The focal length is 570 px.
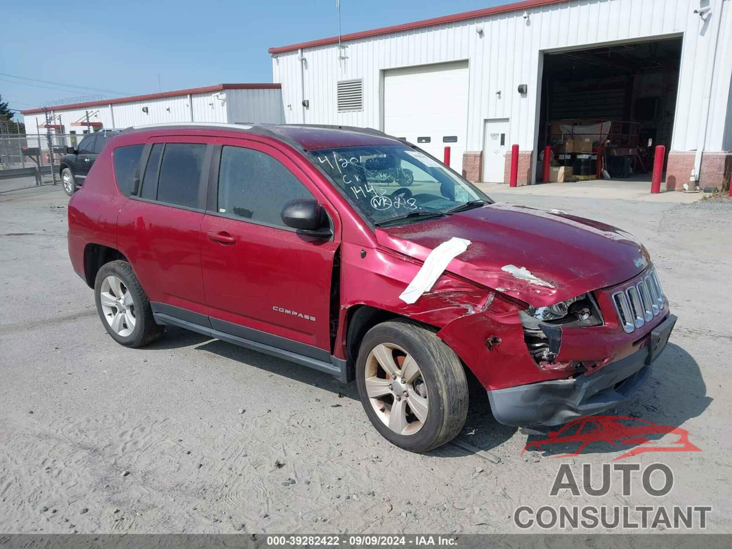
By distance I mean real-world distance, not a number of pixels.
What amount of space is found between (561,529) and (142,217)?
3782 millimetres

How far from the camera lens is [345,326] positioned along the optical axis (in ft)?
11.7

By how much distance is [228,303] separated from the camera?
4.18 meters

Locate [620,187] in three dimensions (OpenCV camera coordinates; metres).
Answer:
(8.15, -2.80, 18.36)

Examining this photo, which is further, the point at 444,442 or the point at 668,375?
the point at 668,375

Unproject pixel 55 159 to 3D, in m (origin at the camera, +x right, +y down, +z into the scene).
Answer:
(-18.56, -6.88, 34.38)

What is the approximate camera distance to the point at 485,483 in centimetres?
307

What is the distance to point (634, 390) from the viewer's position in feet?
10.8

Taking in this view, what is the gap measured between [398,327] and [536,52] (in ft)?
61.0

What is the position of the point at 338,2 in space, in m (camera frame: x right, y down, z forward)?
(-1.12, -11.03, 23.33)

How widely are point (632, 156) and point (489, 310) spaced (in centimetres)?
2447

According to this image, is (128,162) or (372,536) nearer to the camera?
(372,536)

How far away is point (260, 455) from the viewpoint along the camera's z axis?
133 inches

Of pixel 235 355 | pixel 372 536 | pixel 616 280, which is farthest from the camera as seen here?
pixel 235 355

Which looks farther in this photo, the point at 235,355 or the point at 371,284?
the point at 235,355

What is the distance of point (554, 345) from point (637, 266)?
976 millimetres

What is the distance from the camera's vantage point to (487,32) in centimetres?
2022

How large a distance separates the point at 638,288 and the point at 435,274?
1251 mm

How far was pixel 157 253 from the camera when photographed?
459 centimetres

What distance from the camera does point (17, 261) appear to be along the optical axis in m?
8.84

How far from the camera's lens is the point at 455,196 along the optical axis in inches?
173

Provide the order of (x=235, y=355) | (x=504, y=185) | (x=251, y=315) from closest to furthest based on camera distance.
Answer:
1. (x=251, y=315)
2. (x=235, y=355)
3. (x=504, y=185)

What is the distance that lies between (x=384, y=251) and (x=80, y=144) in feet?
58.8
